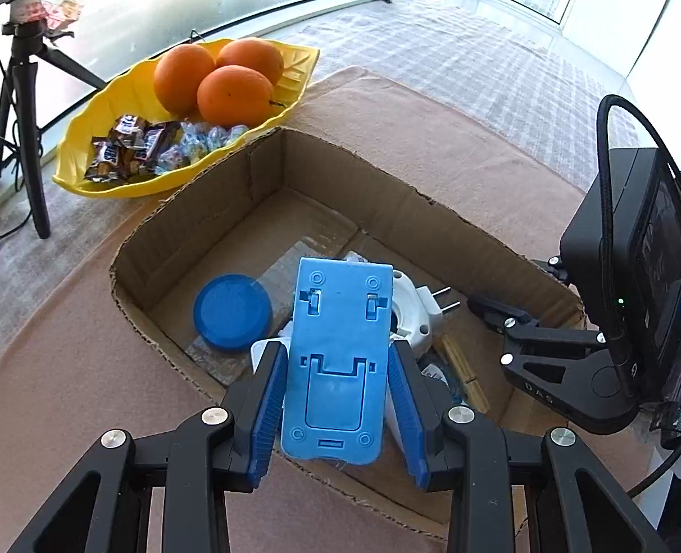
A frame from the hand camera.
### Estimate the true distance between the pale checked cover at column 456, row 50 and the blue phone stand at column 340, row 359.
63.9 cm

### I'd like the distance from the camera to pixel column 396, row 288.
19.0 cm

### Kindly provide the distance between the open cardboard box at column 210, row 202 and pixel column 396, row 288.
13.6 cm

